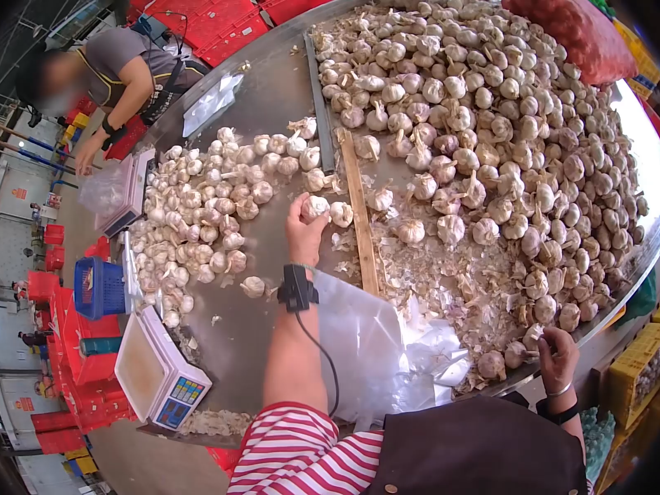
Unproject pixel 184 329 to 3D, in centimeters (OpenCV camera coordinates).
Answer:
(-43.0, 24.6, 63.5)

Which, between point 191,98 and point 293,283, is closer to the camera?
point 293,283

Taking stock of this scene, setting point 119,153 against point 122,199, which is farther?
point 119,153

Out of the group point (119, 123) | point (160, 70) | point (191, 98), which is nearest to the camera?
point (119, 123)

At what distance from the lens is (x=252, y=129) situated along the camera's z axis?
662 mm

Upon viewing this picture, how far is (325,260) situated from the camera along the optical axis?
20.75 inches

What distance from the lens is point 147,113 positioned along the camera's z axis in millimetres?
705

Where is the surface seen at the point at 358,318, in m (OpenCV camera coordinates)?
(0.053, 0.129, 0.445)

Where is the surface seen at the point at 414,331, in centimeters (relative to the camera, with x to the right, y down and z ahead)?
(14.9, 14.6, 41.1)

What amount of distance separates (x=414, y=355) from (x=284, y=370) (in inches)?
9.23

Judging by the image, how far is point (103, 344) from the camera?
58.2cm

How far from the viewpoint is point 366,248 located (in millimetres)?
483

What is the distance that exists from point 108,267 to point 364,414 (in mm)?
926

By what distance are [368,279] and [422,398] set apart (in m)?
0.260

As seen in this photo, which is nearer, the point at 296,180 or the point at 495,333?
the point at 495,333

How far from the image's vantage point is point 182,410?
54.3 centimetres

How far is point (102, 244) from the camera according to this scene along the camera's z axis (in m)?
1.239

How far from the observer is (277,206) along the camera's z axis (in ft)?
1.981

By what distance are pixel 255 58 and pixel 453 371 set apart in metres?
1.105

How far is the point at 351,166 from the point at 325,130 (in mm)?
116

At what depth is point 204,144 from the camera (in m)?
0.720

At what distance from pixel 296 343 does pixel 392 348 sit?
165 mm

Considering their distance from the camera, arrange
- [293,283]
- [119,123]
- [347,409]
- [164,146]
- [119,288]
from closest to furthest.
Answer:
[293,283]
[347,409]
[119,123]
[119,288]
[164,146]
